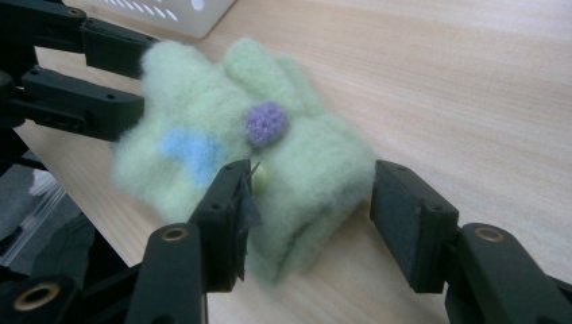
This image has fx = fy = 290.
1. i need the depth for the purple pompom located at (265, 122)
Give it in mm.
~95 millimetres.
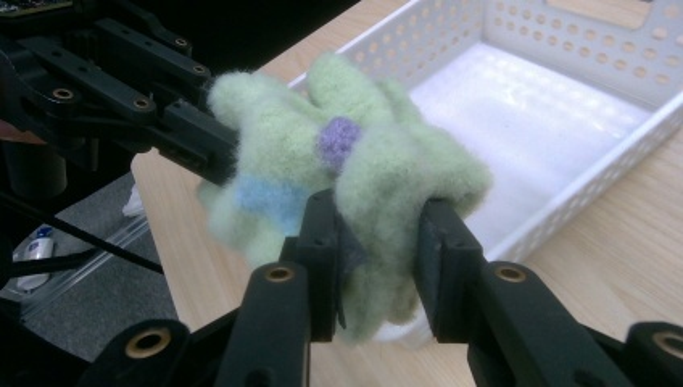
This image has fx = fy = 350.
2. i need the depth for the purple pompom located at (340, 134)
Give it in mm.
~96 millimetres.
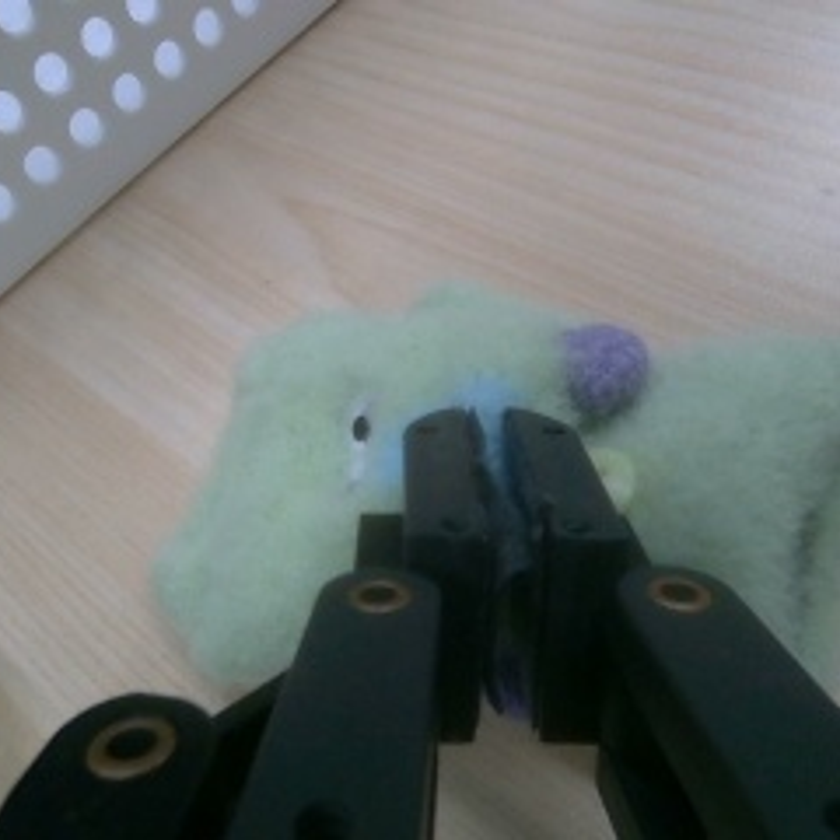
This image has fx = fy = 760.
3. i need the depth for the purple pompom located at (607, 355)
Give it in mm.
~129 millimetres.
